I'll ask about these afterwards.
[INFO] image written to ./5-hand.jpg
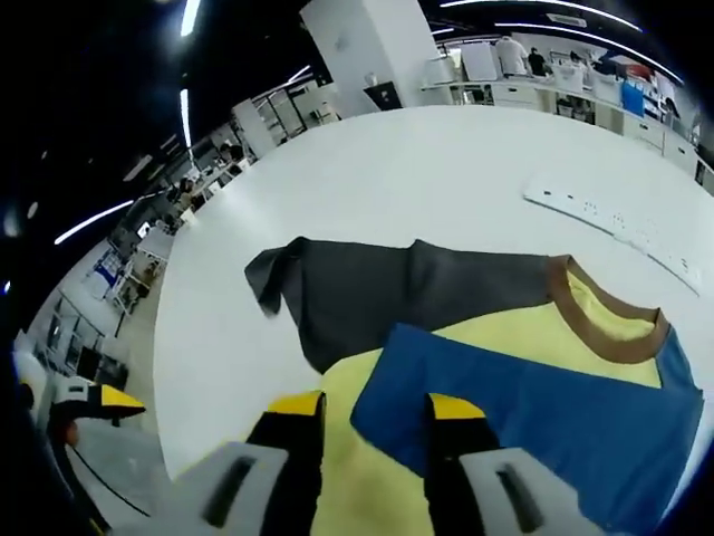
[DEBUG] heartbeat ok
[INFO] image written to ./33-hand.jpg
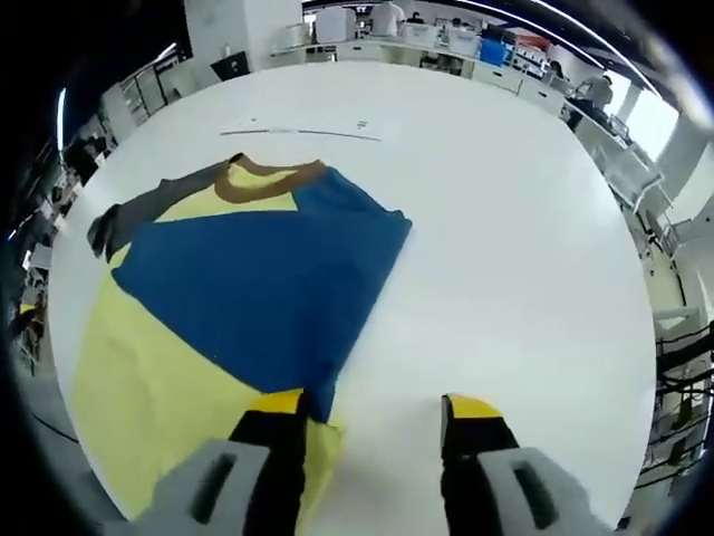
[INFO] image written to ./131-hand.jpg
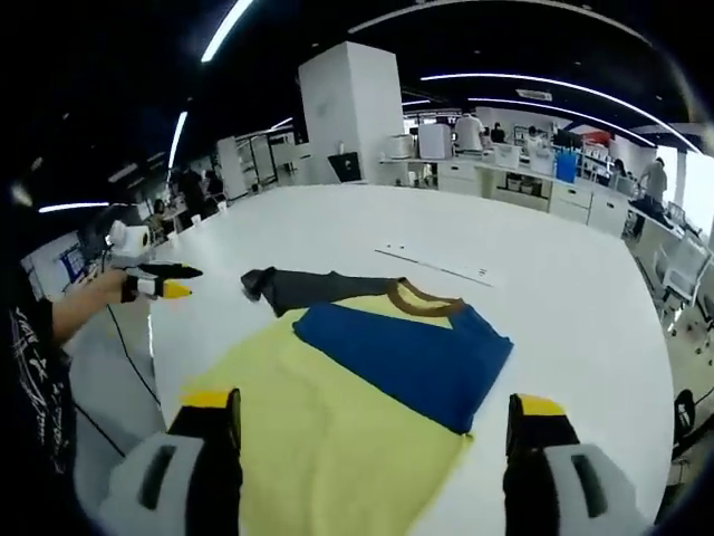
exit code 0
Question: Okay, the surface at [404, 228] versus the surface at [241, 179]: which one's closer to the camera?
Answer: the surface at [404, 228]

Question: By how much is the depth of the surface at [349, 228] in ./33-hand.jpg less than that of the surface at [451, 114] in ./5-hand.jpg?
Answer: 15.8 in

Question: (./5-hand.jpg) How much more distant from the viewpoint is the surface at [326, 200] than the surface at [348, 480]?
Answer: roughly 10.7 in

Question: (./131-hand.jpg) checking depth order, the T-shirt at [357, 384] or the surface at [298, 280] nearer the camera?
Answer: the T-shirt at [357, 384]

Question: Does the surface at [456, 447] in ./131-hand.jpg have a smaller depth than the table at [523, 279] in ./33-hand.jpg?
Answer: no

